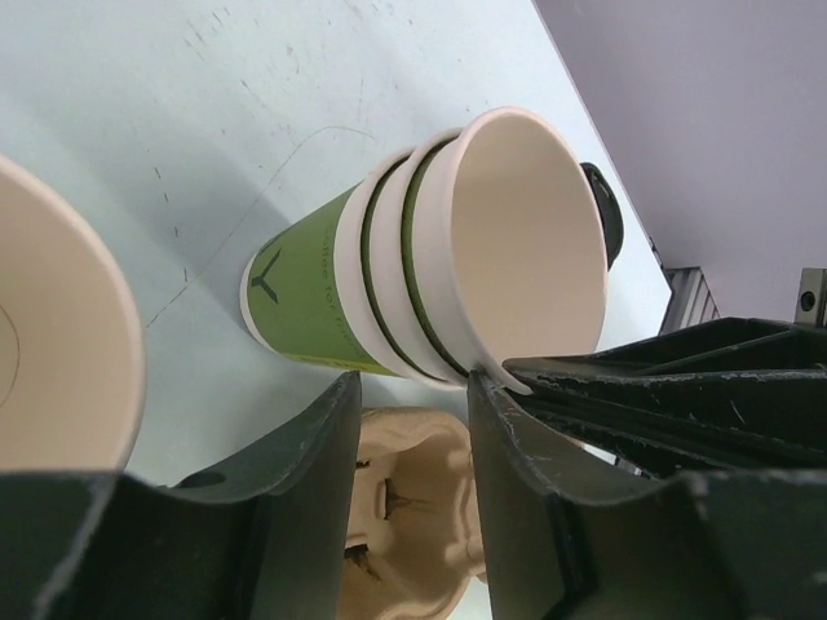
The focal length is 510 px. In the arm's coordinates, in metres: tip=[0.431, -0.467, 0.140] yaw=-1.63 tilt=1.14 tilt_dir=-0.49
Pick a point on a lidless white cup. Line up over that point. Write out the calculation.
Lidless white cup: at (504, 251)
Where the gripper would land: (245, 369)
Offset right in the image ~ 0.058 m
Offset up in the image ~ 0.047 m
Image right, in the arm's axes = (cos(yaw), sin(yaw)) = (cos(-1.63), sin(-1.63)) = (-0.059, -0.998)
Image up, in the arm's axes = (-sin(yaw), cos(yaw)) = (0.998, -0.059)
Move = offset right * image right + offset up * image up = 0.058 * (-0.059, -0.998) + 0.047 * (0.998, -0.059) = (0.043, -0.061) m
New position = tip + move = (0.431, -0.467) + (0.043, -0.061) = (0.474, -0.528) m
Distance to move = sqrt(0.043**2 + (-0.061)**2) = 0.075 m
Lined up before the move (within 0.02 m)? 0.075 >= 0.02, so no
